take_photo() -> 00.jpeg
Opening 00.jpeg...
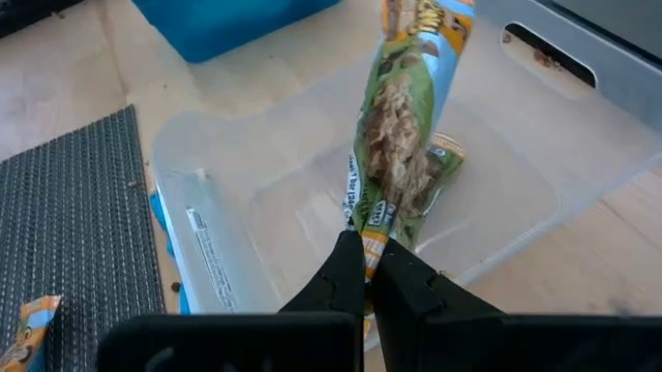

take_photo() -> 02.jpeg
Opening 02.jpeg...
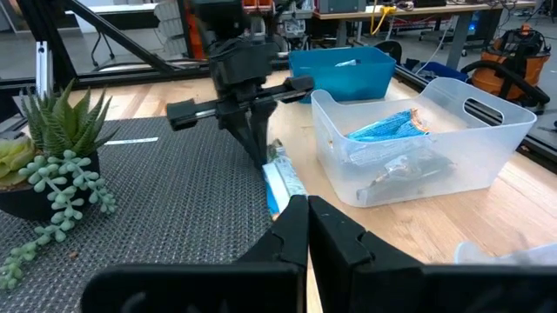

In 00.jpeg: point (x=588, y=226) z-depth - 182 millimetres
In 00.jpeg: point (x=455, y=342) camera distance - 46 millimetres
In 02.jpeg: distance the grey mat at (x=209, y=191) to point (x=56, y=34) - 566 millimetres
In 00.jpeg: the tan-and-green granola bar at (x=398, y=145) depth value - 94 millimetres
